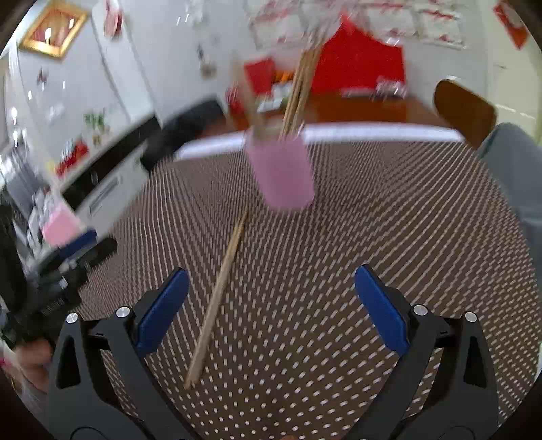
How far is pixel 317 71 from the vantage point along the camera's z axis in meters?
0.686

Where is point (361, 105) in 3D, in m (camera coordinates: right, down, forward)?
(0.286, -0.331, 0.566)

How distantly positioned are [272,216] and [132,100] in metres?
1.577

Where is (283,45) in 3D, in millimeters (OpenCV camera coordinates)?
(54, -786, 777)

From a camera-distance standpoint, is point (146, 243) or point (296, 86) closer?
point (296, 86)

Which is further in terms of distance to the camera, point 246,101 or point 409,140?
point 409,140

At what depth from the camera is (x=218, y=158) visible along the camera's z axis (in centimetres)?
49.8

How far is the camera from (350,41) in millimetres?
544

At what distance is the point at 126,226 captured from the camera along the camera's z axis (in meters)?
0.398

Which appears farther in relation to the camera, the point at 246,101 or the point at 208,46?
the point at 208,46

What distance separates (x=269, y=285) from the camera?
0.224 meters

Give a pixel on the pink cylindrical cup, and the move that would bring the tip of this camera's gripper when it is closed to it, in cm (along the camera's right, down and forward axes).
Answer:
(282, 173), offset (1.2, -8.2, 13.2)

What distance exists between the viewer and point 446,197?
230mm

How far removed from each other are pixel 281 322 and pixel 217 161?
39.9 cm

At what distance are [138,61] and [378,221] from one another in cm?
160.6

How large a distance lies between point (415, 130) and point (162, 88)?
4.633ft

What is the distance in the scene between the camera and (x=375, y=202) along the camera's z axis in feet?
0.874

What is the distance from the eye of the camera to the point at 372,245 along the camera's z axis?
0.731 ft
